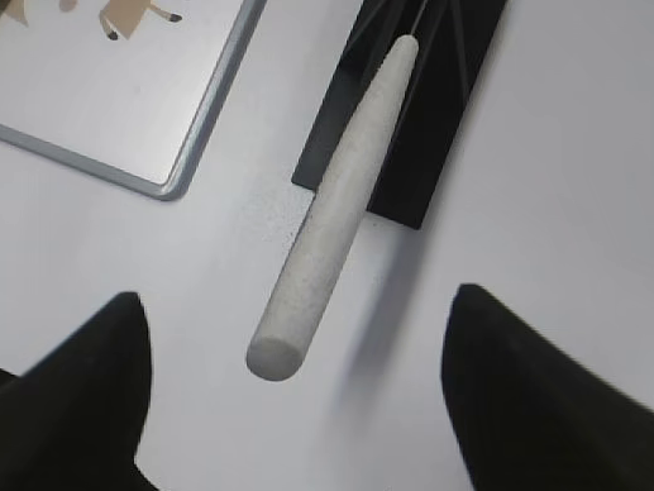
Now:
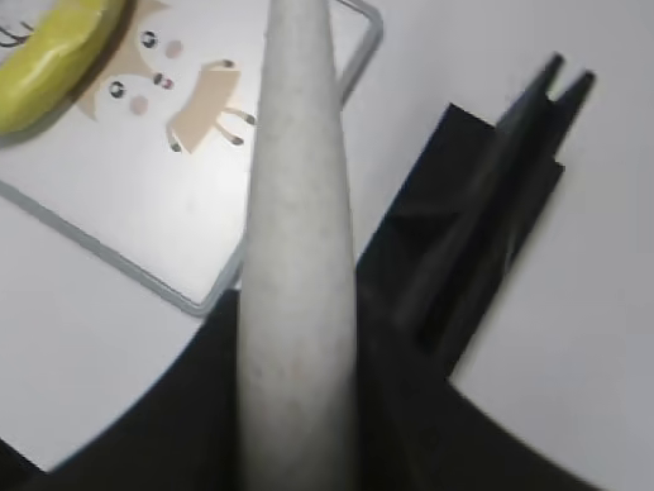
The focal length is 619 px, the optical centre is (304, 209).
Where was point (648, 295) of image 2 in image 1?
[614, 95]
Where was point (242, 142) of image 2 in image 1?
[180, 18]
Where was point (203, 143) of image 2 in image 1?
[139, 27]
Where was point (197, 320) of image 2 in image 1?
[165, 204]
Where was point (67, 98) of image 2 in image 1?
out of view
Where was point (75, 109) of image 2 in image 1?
[4, 17]
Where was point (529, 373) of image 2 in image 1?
[508, 194]
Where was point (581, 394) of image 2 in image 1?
[564, 204]
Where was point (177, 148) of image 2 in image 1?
[114, 36]
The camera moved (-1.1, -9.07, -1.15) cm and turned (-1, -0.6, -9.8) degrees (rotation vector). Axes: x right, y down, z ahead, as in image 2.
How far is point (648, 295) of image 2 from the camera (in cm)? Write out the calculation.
In image 1: (614, 95)
Lens distortion: small
With the camera's turn undone = (614, 95) rotated by (1, 0.6, 9.8) degrees = (639, 139)
Disparity in y = 139 - 295 = -156 px
Pixels from centre = 139 - 209 = -70 px
Depth = (focal length × move down - pixels from centre × move ahead) / disparity = (619 × (-9.07) - (-70) × (-1.15)) / (-156) = (-5614.33 - 80.5) / (-156) = -5694.83 / (-156) = 36.5 cm
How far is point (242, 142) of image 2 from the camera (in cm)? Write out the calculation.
In image 1: (180, 18)
Lens distortion: small
With the camera's turn undone = (180, 18) rotated by (1, 0.6, 9.8) degrees = (221, -11)
Disparity in y = -11 - 142 = -153 px
Pixels from centre = -11 - 209 = -220 px
Depth = (focal length × move down - pixels from centre × move ahead) / disparity = (619 × (-9.07) - (-220) × (-1.15)) / (-153) = (-5614.33 - 253) / (-153) = -5867.33 / (-153) = 38.3 cm
